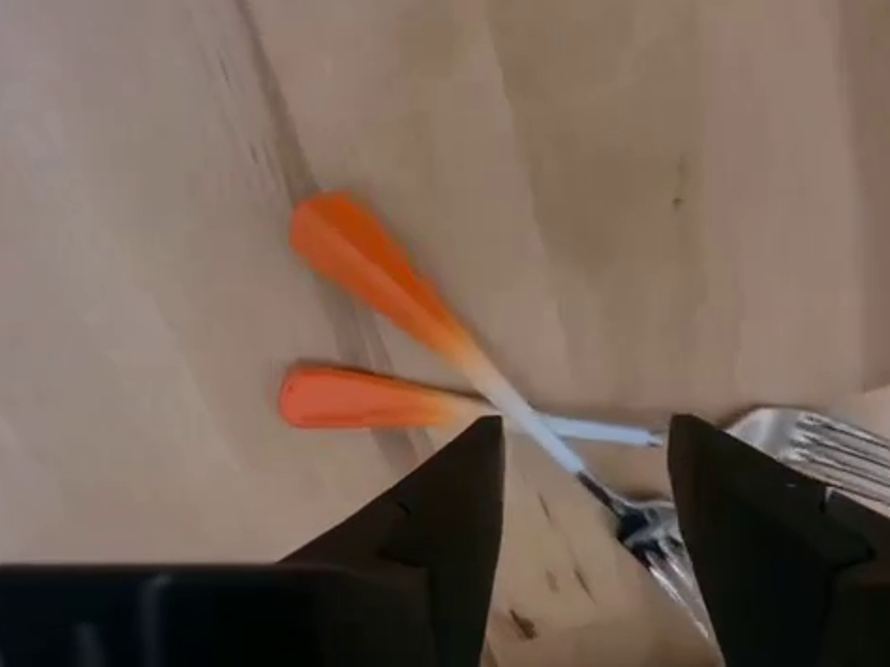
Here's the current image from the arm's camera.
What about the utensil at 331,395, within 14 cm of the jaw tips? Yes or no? Yes
